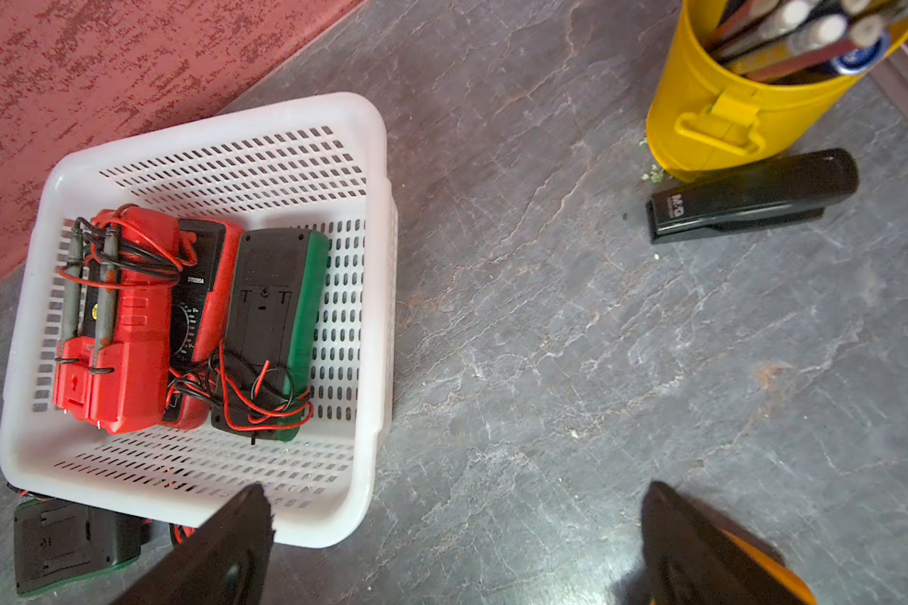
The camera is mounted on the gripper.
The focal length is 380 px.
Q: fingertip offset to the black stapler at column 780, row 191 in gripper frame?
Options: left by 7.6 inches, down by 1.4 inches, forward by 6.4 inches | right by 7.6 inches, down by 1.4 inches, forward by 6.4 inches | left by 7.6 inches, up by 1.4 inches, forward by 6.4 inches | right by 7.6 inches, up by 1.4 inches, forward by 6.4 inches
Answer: right by 7.6 inches, up by 1.4 inches, forward by 6.4 inches
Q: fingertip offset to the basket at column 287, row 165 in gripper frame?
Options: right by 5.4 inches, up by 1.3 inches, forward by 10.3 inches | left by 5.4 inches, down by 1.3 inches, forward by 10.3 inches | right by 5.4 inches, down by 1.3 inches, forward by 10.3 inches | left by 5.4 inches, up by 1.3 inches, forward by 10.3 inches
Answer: left by 5.4 inches, up by 1.3 inches, forward by 10.3 inches
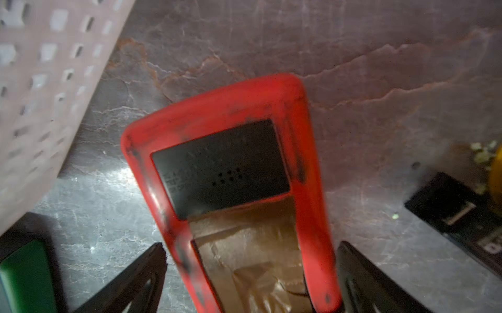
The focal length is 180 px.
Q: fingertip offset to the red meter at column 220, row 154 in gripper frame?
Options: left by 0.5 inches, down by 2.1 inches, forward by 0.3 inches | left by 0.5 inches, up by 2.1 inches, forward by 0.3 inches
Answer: left by 0.5 inches, up by 2.1 inches, forward by 0.3 inches
